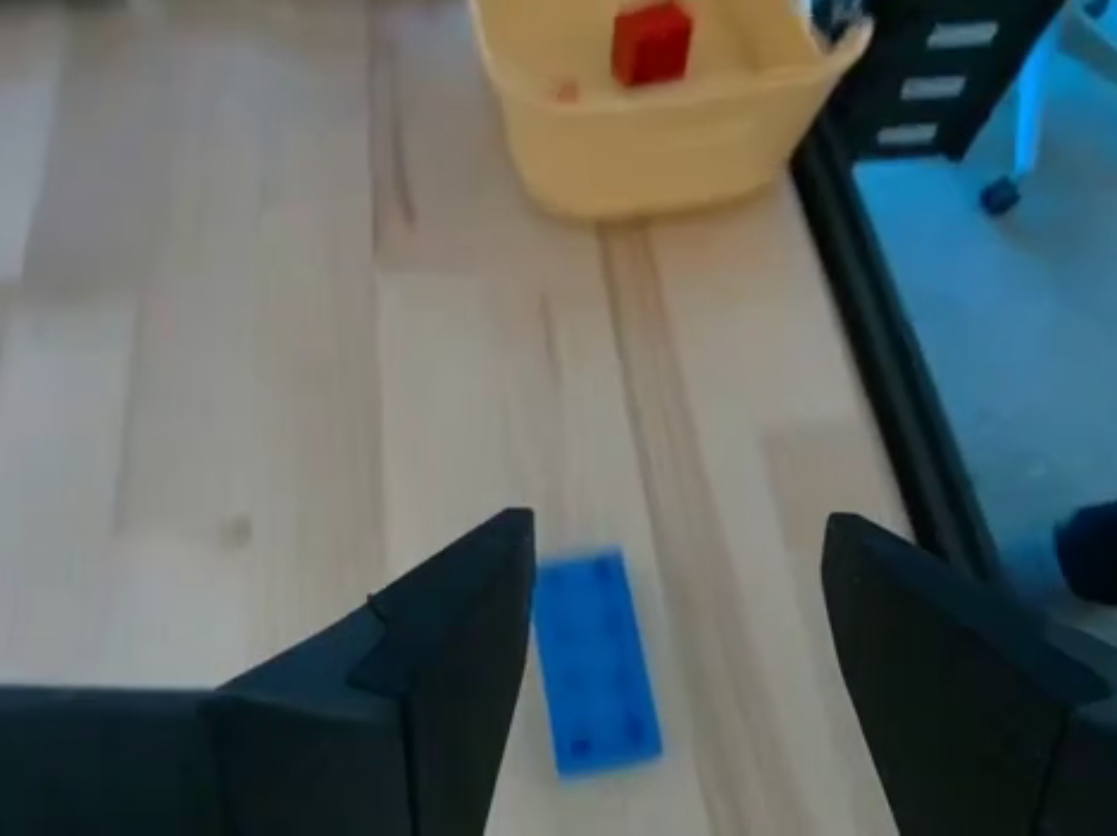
Input: For a 1 centimetre opening, is the small blue block at (598, 691) narrow enough? Answer yes or no.
Output: no
Input: Determine the length of the small blue block at (598, 691). Roughly is fine. Spell it out.
Output: six centimetres
Input: Please estimate how far the long red block at (651, 36) lies from the small blue block at (598, 691). Roughly is fine. Spell it out.
Output: twenty-eight centimetres
Input: Which sits further from the lens, the small blue block at (598, 691) or the long red block at (651, 36)?
Output: the long red block
